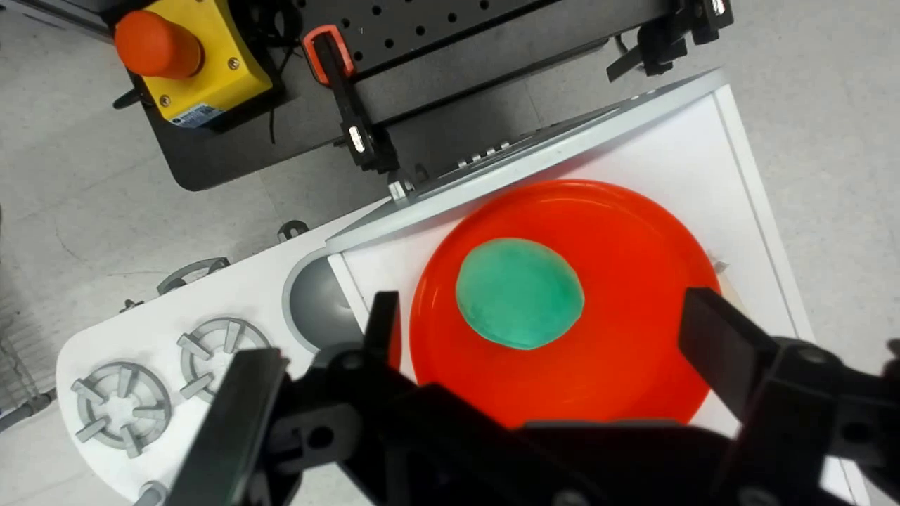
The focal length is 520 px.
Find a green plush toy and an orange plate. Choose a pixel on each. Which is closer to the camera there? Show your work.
Green plush toy: at (520, 294), depth ≈ 26.0 cm
Orange plate: at (610, 373), depth ≈ 32.1 cm
Depths: 26.0 < 32.1
Answer: green plush toy
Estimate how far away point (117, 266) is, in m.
1.180
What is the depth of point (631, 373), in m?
0.320
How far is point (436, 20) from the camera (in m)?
0.383
